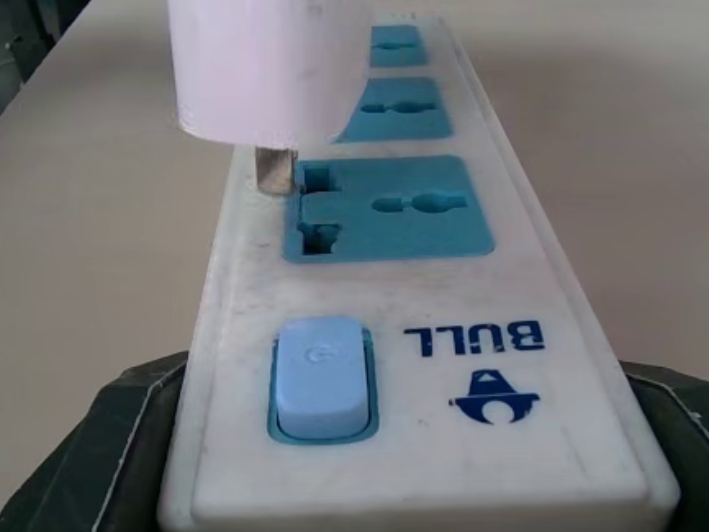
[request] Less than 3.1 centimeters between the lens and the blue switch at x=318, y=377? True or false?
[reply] False
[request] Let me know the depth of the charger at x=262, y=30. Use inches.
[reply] Roughly 3.0 inches
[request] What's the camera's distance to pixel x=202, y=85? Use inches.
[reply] Roughly 3.2 inches
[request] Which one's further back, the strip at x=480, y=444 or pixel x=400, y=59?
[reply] Pixel x=400, y=59
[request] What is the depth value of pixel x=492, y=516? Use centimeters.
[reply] Roughly 6.4 centimeters
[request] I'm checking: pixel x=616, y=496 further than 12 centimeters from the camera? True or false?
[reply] False
